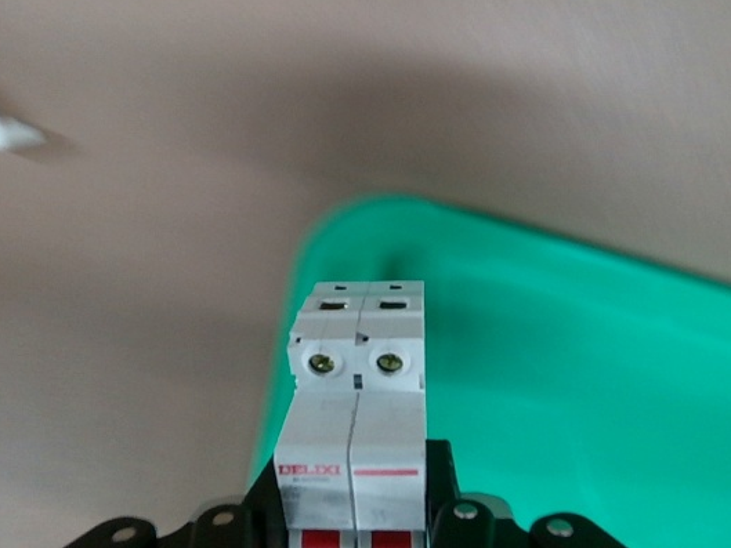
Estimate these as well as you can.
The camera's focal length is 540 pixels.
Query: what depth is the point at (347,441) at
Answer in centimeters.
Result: 13.1 cm
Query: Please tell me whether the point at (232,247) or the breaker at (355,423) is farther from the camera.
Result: the point at (232,247)
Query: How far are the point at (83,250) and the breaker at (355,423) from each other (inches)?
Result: 6.3 in
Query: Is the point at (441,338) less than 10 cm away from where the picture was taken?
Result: nope
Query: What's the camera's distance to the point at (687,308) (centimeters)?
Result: 17.5 cm
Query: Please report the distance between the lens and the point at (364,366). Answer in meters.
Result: 0.145 m
